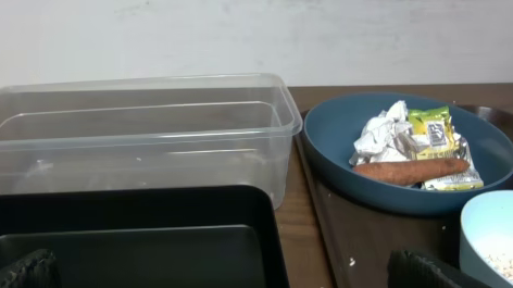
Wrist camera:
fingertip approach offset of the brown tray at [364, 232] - 183 millimeters
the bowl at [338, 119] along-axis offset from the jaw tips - 348 millimeters
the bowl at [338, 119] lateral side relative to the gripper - right
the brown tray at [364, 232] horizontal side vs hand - right
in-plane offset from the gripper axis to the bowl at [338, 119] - 150 millimeters to the right; 100 millimeters down
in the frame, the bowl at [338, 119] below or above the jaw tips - above
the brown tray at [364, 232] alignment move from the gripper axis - 132 millimeters to the right; 144 millimeters down
